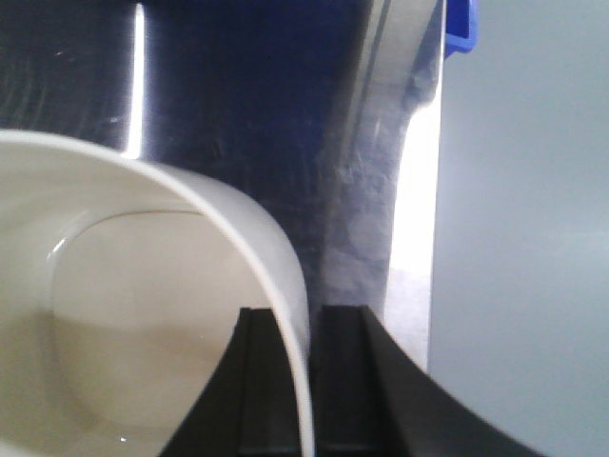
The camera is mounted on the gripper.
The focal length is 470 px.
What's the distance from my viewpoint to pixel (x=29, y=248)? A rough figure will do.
16 centimeters
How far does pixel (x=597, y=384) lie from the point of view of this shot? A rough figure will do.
101 centimeters
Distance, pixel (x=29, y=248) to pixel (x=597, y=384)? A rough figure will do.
116 centimeters
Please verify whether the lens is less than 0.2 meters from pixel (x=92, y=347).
Yes
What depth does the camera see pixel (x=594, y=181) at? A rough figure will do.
113 centimeters
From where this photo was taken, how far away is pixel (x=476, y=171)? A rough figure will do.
120 centimeters
